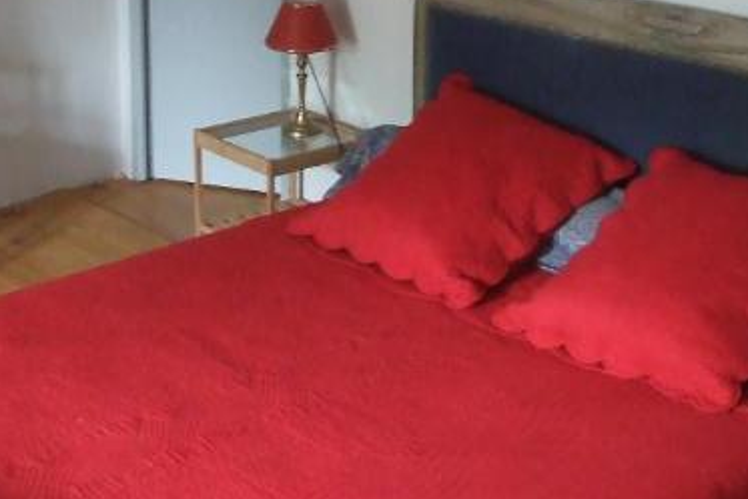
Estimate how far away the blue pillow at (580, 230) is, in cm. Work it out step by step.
Opposite edges: (539, 269), (622, 187)
Physical size ~ 24.9 cm
Apparent size = sqrt((622 - 539)**2 + (269 - 187)**2) = 117 px
Focal length ~ 1640 px
Distance = focal length * physical size / apparent size = 1640 * 24.9 / 117 = 349.0 cm
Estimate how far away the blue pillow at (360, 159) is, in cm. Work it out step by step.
Opposite edges: (327, 193), (401, 125)
Physical size ~ 25.0 cm
Apparent size = sqrt((401 - 327)**2 + (193 - 125)**2) = 100 px
Distance = focal length * physical size / apparent size = 1640 * 25.0 / 100 = 410.0 cm
